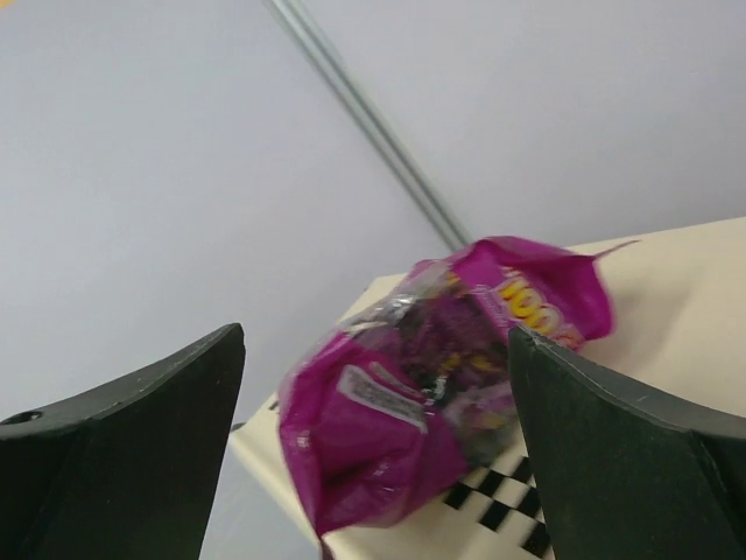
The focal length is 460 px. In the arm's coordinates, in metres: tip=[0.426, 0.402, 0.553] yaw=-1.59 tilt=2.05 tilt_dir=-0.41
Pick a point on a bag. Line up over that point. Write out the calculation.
Bag: at (431, 391)
Spot straight below the gripper: (539, 538)
Error right in the picture: about -0.011 m
Error up in the picture: about 0.059 m
Picture right, in the arm's axes = (cos(yaw), sin(yaw)) = (cos(-1.59), sin(-1.59)) = (-0.019, -1.000)
Picture up, in the arm's axes = (-sin(yaw), cos(yaw)) = (1.000, -0.019)
Move = error right * picture right + error up * picture up = -0.011 * (-0.019, -1.000) + 0.059 * (1.000, -0.019) = (0.059, 0.010) m
Goal = tip + move = (0.426, 0.402) + (0.059, 0.010) = (0.485, 0.412) m
Length of the move = sqrt(0.059^2 + 0.010^2) = 0.060 m
Lined up to begin with (within 0.02 m)? 0.060 >= 0.02, so no
